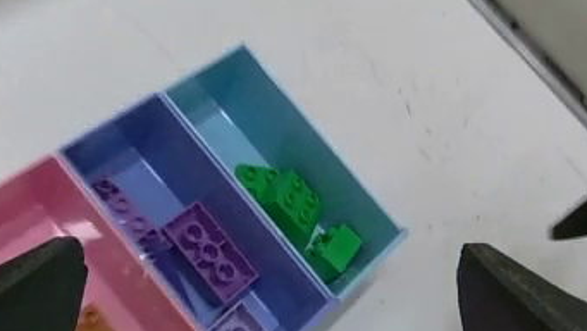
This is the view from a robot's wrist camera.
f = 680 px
If the small green brick at column 333, row 250 were spun around to face directly away from the purple brick at column 195, row 233, which side of the picture would it be facing, right or left?
[A] left
[B] right
B

Suppose the small green brick at column 333, row 250 got nudged directly away from the purple brick at column 195, row 233. Would it move to the right or left in the image?
[A] right
[B] left
A

